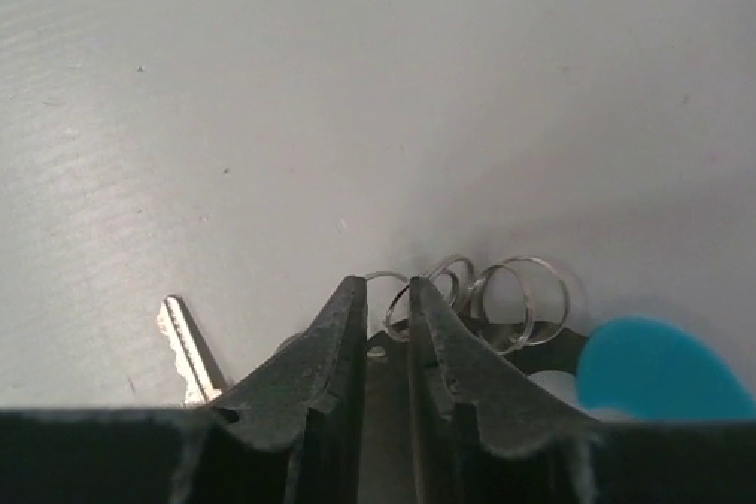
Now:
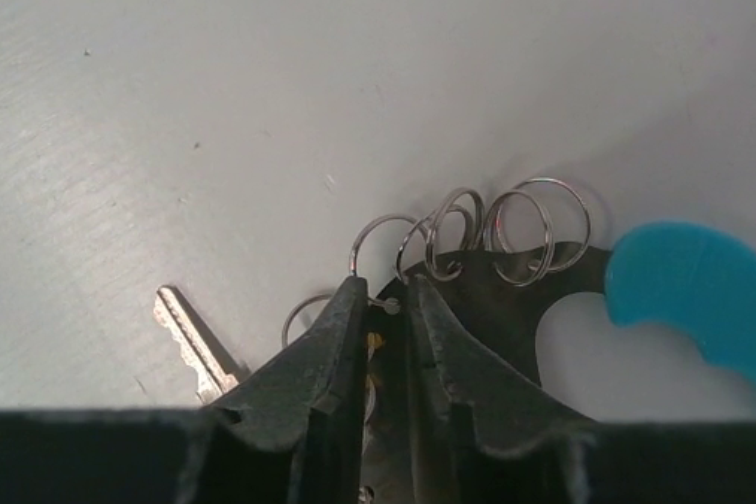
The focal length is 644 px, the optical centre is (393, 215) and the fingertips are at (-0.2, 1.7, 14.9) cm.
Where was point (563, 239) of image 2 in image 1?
[542, 318]
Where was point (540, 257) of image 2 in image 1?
[520, 330]
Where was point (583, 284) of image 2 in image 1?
[557, 363]
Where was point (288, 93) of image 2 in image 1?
[318, 139]
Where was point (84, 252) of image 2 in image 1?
[102, 251]
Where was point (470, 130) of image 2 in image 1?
[473, 203]
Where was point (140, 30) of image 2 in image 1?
[195, 57]
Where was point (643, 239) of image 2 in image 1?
[619, 330]
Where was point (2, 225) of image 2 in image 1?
[30, 213]
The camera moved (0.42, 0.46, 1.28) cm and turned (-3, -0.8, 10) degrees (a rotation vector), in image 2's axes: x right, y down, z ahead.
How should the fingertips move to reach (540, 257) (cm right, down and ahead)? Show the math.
Match in image 1: (520, 330)
Lens distortion: small
Corrected for the turn = (520, 330) rotated by (3, 0.8, -10) degrees = (543, 272)
Shift in y = 272 - 257 = 15 px
Pixels from centre = 272 - 215 = 57 px
Depth = (focal length × move down - pixels from centre × move ahead) / shift = (644 × 0.46 - 57 × 1.28) / 15 = (296.24 - 72.96) / 15 = 223.28 / 15 = 14.9 cm
Right of the camera = (x - centre x) × depth / focal length = (540 - 393) × 14.9 / 644 = 3.4 cm
Down from the camera = (y - centre y) × depth / focal length = (257 - 215) × 14.9 / 644 = 1.0 cm
From the fingertips = (right, down, depth) - fingertips = (3.4, 1.0, 14.9) - (-0.2, 1.7, 14.9) = (3.6, -0.7, 0.0) cm
Is that point where the fingertips would close? maybe
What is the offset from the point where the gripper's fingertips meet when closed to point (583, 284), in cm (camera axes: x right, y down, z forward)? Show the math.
Match in image 1: (557, 363)
Lens distortion: small, but the point shifts too little to triangulate reliably
Depth by eye ≈ 15.8 cm
Right of the camera = (x - centre x) × depth / focal length = (583 - 393) × 15.8 / 644 = 4.7 cm
Down from the camera = (y - centre y) × depth / focal length = (284 - 215) × 15.8 / 644 = 1.7 cm
From the fingertips = (right, down, depth) - fingertips = (4.7, 1.7, 15.8) - (-0.2, 1.7, 14.9) = (4.9, 0.0, 0.9) cm
Is that point where the fingertips would close? maybe
